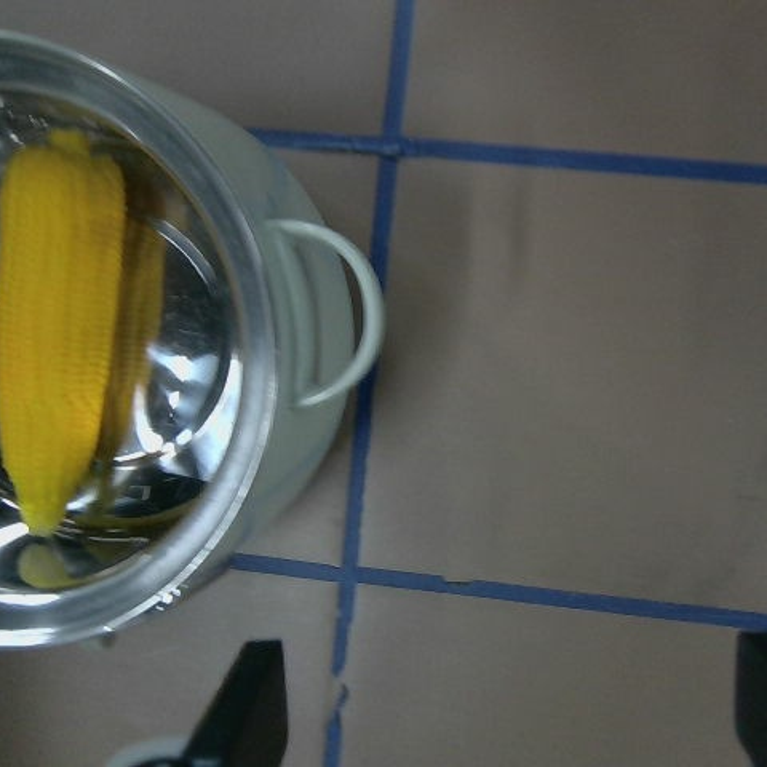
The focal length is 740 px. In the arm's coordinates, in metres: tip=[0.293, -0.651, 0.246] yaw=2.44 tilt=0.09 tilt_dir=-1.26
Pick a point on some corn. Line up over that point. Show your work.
Corn: at (61, 195)
Spot straight below the gripper: (510, 465)
Offset right in the image ~ -0.184 m
Offset up in the image ~ 0.133 m
Image right, in the arm's axes = (cos(yaw), sin(yaw)) = (cos(2.44), sin(2.44)) = (-0.764, 0.645)
Image up, in the arm's axes = (-sin(yaw), cos(yaw)) = (-0.645, -0.764)
Move = offset right * image right + offset up * image up = -0.184 * (-0.764, 0.645) + 0.133 * (-0.645, -0.764) = (0.055, -0.220) m
Target = tip + move = (0.293, -0.651) + (0.055, -0.220) = (0.348, -0.871) m
Distance to move = sqrt(0.055**2 + (-0.220)**2) = 0.227 m
Lined up before moving (within 0.02 m)? 0.227 >= 0.02, so no
